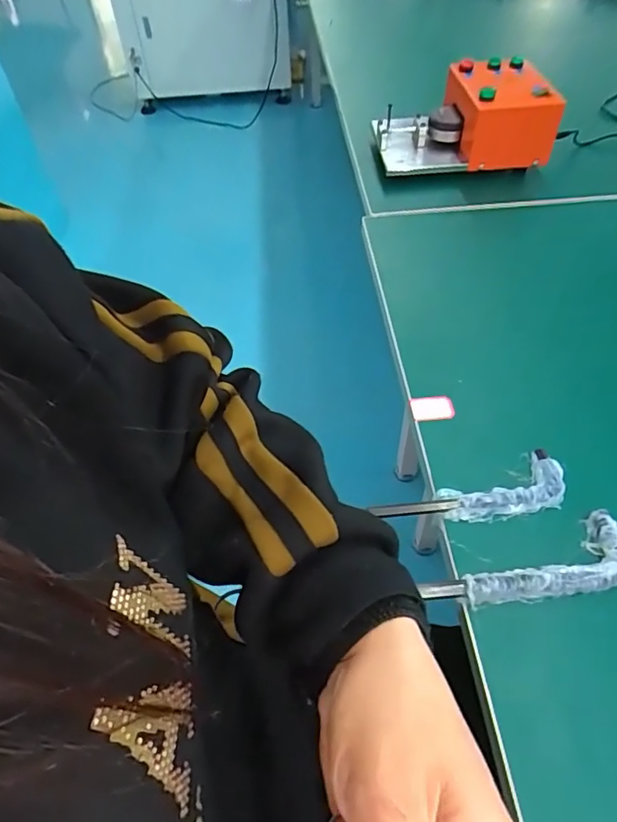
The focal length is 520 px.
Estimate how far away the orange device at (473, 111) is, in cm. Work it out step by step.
Edges: (372, 121), (563, 110)
Actual size: about 25.7 cm
Size in the image = sqrt((563 - 372)^2 + (121 - 110)^2) = 191 px
Depth = focal length * actual size / size in the image = 520 * 25.7 / 191 = 70.0 cm
